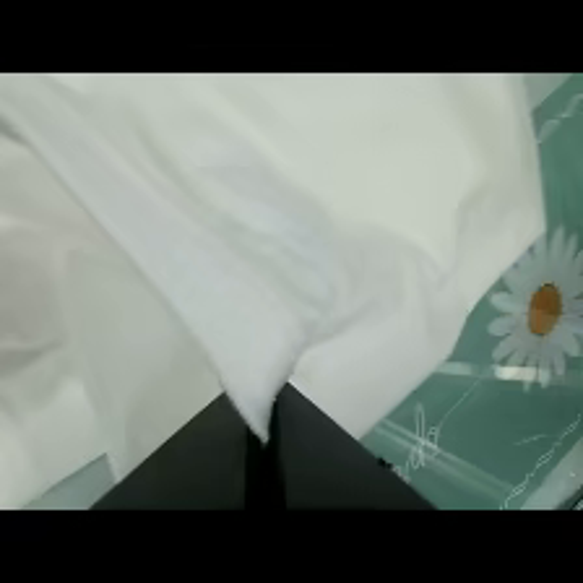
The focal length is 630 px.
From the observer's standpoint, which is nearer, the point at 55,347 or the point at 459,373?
the point at 55,347

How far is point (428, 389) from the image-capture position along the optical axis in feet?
1.32

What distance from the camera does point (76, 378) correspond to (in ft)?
0.93

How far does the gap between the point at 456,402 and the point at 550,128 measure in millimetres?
197

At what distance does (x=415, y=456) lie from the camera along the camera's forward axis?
15.97 inches

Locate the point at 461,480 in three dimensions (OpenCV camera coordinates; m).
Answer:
(0.133, 0.125, 0.436)

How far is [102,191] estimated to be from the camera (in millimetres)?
274

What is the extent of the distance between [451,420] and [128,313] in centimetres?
23.8

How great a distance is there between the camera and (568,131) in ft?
1.44

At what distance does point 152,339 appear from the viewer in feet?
0.98

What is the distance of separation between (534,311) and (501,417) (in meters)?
0.08

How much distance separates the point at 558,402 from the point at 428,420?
0.14 metres

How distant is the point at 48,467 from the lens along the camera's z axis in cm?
28.1

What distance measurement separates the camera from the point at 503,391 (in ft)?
1.46

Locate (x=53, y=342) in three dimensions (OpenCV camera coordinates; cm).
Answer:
(-9.6, 1.8, 27.6)

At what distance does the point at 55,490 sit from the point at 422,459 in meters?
0.23

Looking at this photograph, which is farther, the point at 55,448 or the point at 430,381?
the point at 430,381

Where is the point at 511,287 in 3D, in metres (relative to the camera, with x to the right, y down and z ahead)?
(0.165, -0.010, 0.430)

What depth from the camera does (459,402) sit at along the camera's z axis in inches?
16.54

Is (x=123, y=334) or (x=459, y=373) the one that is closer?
(x=123, y=334)

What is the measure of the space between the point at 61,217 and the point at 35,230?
0.01 meters
